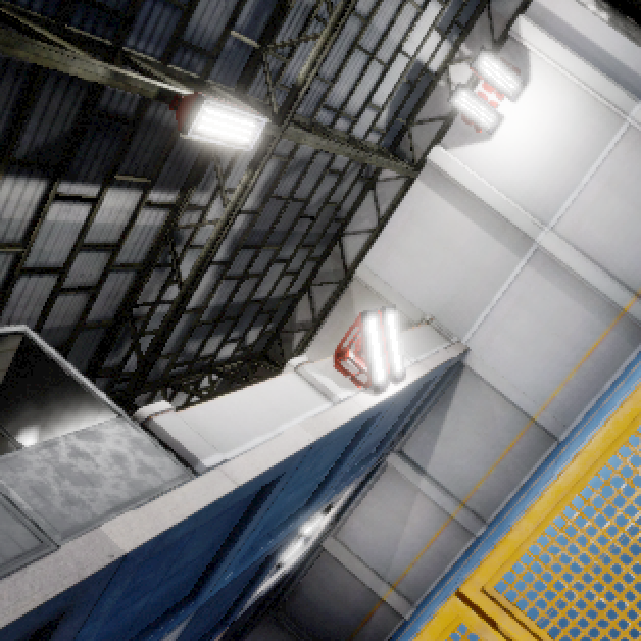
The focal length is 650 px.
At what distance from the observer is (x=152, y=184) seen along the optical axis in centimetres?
1254

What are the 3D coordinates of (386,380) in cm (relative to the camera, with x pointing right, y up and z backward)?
(142, -125, -1324)

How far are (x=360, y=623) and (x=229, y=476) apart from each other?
1590 centimetres

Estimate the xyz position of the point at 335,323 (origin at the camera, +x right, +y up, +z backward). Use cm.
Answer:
(63, -15, -2093)

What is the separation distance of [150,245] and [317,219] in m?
5.92

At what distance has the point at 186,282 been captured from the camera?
13575 millimetres

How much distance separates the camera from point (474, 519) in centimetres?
1924

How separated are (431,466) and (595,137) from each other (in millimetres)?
10674

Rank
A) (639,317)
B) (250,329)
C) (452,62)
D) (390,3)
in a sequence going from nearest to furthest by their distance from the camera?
(390,3)
(639,317)
(452,62)
(250,329)

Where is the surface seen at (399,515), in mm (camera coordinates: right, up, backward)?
(2613, -6357, -20658)

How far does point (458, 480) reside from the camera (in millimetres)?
19581

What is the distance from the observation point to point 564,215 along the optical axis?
17156 mm

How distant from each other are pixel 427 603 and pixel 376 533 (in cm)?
303

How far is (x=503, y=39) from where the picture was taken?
1749cm

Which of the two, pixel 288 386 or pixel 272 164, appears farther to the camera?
pixel 272 164

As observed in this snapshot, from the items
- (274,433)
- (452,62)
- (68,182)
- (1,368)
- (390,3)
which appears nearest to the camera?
(1,368)

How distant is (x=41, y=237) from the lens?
11.5 m

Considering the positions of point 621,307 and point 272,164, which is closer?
point 272,164

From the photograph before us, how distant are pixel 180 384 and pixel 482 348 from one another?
850cm

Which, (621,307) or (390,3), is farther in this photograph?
(621,307)

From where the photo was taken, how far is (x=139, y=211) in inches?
503

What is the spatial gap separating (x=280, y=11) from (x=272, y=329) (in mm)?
11082

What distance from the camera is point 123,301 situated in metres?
14.3
